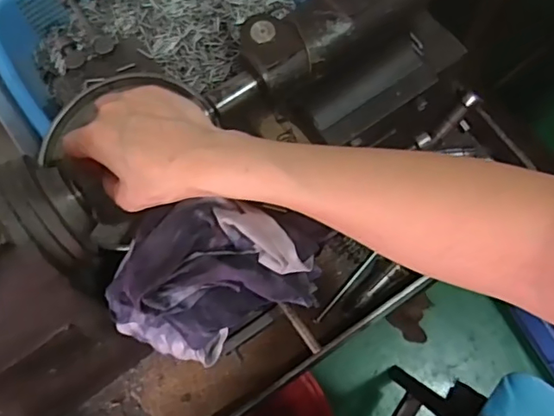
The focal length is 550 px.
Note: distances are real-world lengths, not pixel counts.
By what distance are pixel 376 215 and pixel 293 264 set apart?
0.246 ft

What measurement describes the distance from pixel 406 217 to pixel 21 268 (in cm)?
23.6

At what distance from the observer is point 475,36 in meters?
1.063

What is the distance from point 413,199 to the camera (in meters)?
0.286

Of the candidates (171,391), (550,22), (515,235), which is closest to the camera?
(515,235)

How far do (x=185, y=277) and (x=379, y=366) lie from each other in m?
0.972

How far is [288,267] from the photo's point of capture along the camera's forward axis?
35.3cm

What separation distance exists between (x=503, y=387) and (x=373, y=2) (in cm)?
37.2

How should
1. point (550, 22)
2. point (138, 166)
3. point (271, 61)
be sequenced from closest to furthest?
1. point (138, 166)
2. point (271, 61)
3. point (550, 22)

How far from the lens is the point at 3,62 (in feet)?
1.791

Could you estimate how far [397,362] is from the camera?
122.4 centimetres

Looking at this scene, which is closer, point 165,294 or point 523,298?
point 523,298

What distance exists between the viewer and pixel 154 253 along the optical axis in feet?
1.155

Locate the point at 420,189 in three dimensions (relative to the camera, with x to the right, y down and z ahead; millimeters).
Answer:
(74, -10, 283)

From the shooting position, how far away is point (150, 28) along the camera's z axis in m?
0.619

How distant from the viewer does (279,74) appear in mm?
389

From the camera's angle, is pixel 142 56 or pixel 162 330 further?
pixel 142 56

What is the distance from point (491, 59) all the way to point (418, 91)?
0.740m

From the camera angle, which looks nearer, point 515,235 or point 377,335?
point 515,235

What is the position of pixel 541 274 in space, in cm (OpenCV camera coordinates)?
(12.7, 3.2, 26.3)

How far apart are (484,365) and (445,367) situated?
0.083 meters

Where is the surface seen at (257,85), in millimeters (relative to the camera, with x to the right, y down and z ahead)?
(-14, -89, 395)

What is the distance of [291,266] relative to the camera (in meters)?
0.353
